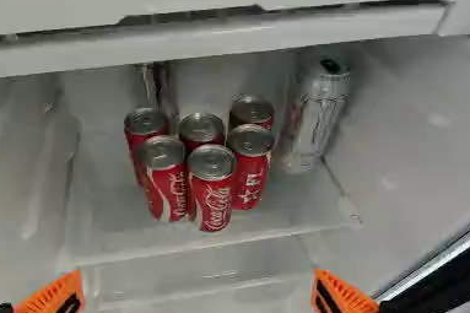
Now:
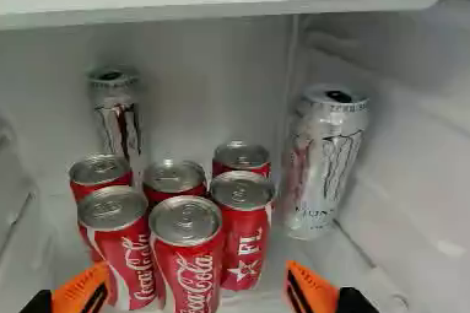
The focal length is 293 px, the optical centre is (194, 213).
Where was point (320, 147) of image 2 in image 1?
[312, 107]
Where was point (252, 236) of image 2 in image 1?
[256, 173]
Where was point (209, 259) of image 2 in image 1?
[227, 189]
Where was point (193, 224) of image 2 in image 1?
[217, 165]
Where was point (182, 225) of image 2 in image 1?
[210, 166]
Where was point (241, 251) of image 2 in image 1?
[247, 183]
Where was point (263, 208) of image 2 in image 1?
[265, 154]
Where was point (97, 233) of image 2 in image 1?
[154, 171]
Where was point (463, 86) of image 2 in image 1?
[413, 72]
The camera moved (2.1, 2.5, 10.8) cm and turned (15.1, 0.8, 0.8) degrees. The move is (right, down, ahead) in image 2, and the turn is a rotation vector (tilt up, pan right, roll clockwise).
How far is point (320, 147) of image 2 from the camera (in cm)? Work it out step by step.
Same point in image 1: (312, 107)
Lens distortion: small
Corrected for the turn = (312, 107) rotated by (-15.1, -0.8, -0.8) degrees = (300, 187)
Parallax in y = 187 - 147 = 40 px
Pixels from centre = 187 - 213 = -26 px
Depth = (focal length * move down - pixels from centre * move ahead) / parallax = (293 * 2.5 - (-26) * 10.8) / 40 = (732.5 - (-280.8)) / 40 = 1013.3 / 40 = 25.3 cm
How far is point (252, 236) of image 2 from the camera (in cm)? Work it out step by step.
Same point in image 1: (256, 173)
Lens distortion: small
Corrected for the turn = (256, 173) rotated by (-15.1, -0.8, -0.8) degrees = (252, 250)
Parallax in y = 250 - 236 = 14 px
Pixels from centre = 250 - 213 = 37 px
Depth = (focal length * move down - pixels from centre * move ahead) / parallax = (293 * 2.5 - 37 * 10.8) / 14 = (732.5 - 399.6) / 14 = 332.9 / 14 = 23.8 cm
